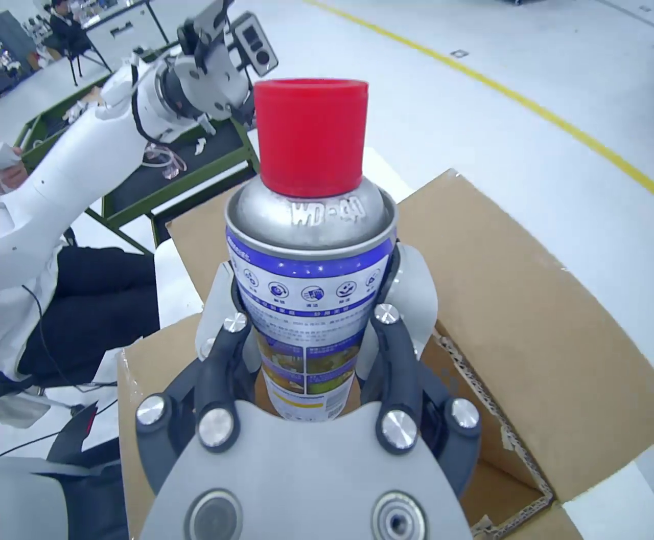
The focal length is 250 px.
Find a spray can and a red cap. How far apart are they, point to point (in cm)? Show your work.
Spray can: pixel (312, 229), depth ≈ 7.1 cm
Red cap: pixel (309, 122), depth ≈ 6.2 cm
Gap across the image ≈ 2.6 cm
Depth gap = 7.1 − 6.2 = 0.9 cm
Distance = √(gap across the image² + depth gap²) = √(2.6² + 0.9²) = 2.8 cm
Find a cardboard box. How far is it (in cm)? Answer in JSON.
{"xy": [559, 385], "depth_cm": 17.7}
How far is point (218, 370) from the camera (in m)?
0.071
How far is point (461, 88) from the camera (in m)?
1.590
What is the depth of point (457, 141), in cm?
136.6
